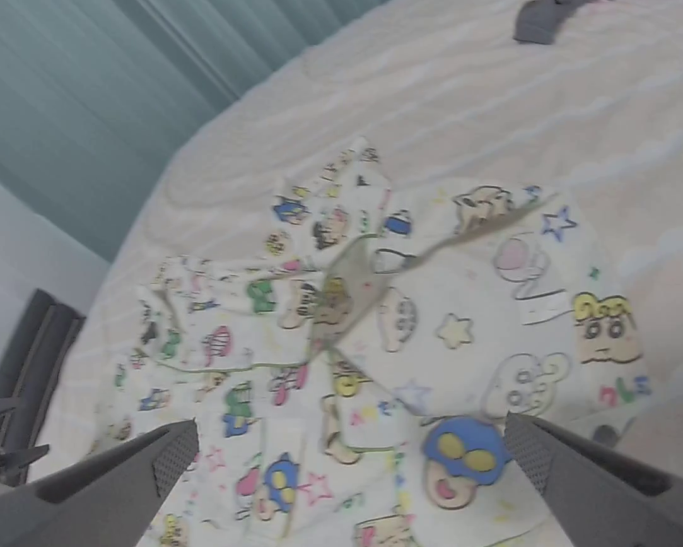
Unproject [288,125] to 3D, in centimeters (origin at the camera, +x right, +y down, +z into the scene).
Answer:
(-10.6, -29.6, 61.3)

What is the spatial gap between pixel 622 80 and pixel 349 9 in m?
1.278

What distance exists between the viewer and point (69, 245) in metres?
1.884

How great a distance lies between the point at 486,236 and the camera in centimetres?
22.6

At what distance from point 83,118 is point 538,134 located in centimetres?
200.7

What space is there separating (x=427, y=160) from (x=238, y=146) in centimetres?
58.8

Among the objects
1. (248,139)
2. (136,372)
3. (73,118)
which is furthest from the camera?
(73,118)

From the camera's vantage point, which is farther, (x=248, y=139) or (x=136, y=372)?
(x=248, y=139)

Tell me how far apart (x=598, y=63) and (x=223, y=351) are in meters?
0.500

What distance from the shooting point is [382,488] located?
6.92 inches

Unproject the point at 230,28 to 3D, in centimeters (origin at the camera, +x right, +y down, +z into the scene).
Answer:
(-47.0, -102.5, 112.3)

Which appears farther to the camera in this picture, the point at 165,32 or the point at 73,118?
the point at 73,118

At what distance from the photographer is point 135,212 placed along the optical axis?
6.083 ft

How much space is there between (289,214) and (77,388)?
0.638 meters

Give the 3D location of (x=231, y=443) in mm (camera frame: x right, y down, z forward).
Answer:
(-95, 147, 256)

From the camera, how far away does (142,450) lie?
6.5 cm

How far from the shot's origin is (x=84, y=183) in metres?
1.638

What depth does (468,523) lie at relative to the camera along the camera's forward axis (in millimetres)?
130

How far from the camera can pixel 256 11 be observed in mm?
1080

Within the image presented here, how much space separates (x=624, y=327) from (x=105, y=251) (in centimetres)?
269.7

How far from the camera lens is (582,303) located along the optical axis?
166 mm

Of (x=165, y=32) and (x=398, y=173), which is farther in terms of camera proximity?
(x=165, y=32)

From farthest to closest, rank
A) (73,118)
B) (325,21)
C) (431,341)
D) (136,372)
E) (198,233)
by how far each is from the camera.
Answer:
(73,118) > (325,21) > (198,233) > (136,372) > (431,341)
